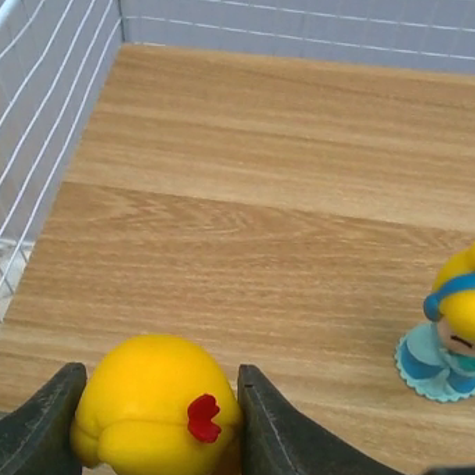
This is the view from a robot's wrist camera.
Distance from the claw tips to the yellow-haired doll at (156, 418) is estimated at 38 mm.
